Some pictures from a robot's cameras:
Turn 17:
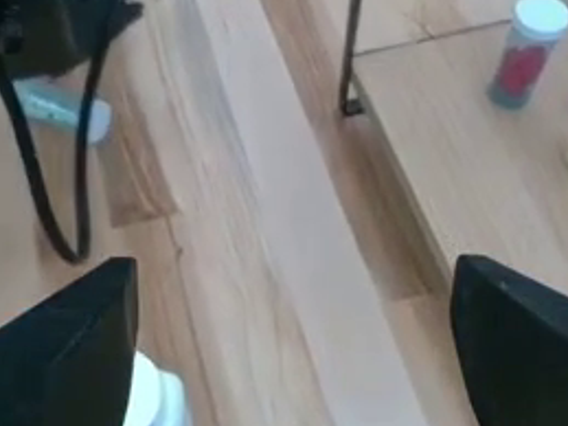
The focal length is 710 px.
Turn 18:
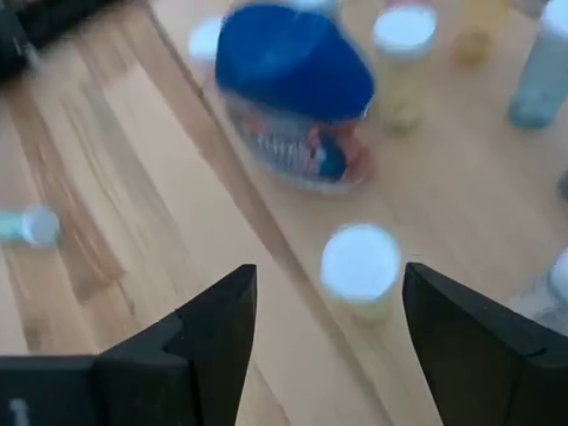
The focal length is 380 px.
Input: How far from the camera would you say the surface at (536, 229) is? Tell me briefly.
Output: About 17.6cm.
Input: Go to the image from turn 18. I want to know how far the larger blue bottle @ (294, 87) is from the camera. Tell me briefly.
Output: Depth: 13.9cm.
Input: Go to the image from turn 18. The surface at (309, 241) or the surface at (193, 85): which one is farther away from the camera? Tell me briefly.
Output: Looks like the surface at (193, 85).
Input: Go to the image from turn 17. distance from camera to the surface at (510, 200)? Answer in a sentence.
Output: It's 36.7cm away.
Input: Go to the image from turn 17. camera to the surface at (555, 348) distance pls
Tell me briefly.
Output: Around 7.9cm.
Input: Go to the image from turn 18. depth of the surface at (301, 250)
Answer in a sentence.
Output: Its depth is about 20.2cm.
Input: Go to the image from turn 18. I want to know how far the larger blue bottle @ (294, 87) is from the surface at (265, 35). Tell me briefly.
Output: Looks like 2.3cm.
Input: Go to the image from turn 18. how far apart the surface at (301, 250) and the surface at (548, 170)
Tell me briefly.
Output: About 13.1cm.
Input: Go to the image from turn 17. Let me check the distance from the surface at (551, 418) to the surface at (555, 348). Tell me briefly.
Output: 0.8cm
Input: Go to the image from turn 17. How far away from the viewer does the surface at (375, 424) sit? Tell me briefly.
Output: Roughly 35.4cm from the viewpoint.
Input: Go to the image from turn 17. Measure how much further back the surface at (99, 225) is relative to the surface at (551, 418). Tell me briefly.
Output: 32.7cm, approximately.
